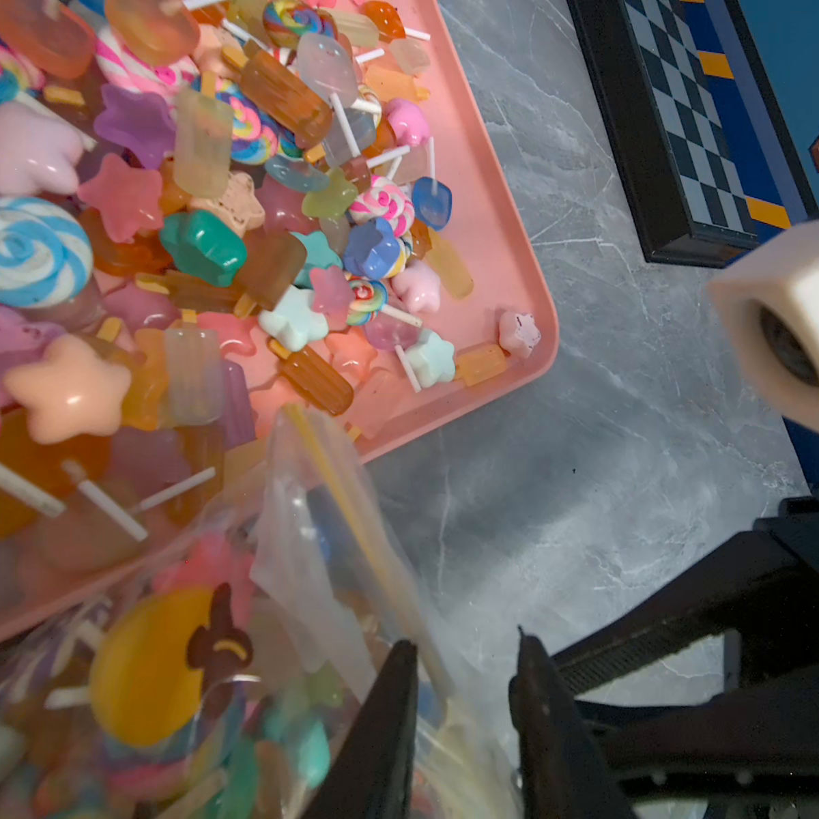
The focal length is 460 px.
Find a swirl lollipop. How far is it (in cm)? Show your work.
Pixel: (22, 254)
Edge pixels: (3, 304), (47, 202)
Size in pixels = sqrt((47 - 3)^2 + (304 - 202)^2) = 111 px
True size: about 2.7 cm
Distance = focal length * true size / size in pixels = 460 * 2.7 / 111 = 11.2 cm
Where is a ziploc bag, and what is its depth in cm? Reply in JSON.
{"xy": [177, 701], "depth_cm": 9.3}
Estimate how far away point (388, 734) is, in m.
0.069
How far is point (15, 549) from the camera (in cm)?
11.3
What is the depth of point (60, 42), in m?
0.126
